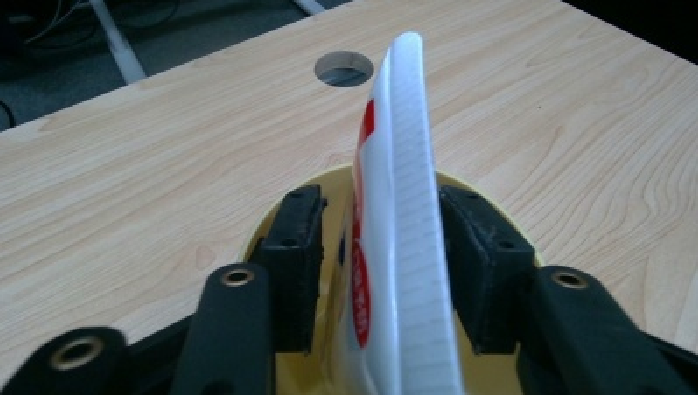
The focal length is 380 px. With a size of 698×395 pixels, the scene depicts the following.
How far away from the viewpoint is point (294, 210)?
0.296 feet

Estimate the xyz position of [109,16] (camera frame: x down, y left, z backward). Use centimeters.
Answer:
(-61.5, 81.5, -126.4)

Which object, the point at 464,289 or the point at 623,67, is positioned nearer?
the point at 464,289

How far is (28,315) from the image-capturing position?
0.19 m

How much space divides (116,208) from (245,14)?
5.102 ft

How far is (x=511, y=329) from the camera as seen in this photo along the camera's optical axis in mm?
77

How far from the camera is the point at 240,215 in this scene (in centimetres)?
23.2

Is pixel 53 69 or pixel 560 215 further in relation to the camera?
pixel 53 69

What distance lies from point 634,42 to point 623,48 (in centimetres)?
1.6

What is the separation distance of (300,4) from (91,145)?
1524 millimetres

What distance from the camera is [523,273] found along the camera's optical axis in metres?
0.07

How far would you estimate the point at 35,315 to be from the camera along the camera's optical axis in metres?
0.19

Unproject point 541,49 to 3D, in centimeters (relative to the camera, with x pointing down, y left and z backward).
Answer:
(-13.2, -17.2, -33.9)

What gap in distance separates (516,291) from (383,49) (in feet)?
0.98

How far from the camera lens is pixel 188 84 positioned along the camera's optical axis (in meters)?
0.30

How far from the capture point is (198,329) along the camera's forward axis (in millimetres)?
57

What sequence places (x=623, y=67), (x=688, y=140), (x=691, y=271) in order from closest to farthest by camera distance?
(x=691, y=271) → (x=688, y=140) → (x=623, y=67)

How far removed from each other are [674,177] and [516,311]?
0.864ft

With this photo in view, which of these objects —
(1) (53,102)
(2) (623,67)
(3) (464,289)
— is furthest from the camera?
(1) (53,102)

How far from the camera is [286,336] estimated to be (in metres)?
0.08

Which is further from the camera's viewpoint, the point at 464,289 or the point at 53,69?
the point at 53,69

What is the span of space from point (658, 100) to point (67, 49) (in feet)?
5.78

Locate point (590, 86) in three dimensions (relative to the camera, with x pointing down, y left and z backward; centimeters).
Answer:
(-9.1, -19.8, -31.2)
